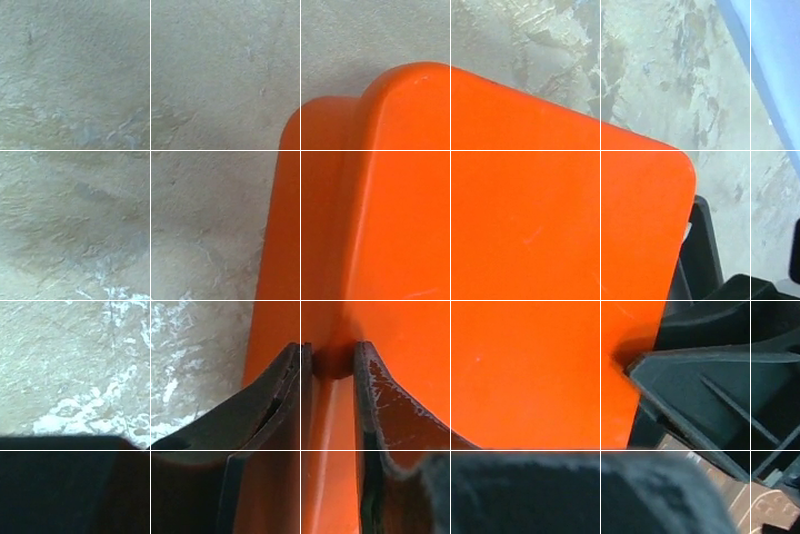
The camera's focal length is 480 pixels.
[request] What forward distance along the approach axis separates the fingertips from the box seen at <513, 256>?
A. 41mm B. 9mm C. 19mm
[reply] A
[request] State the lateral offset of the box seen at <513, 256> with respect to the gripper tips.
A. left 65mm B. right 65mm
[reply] B
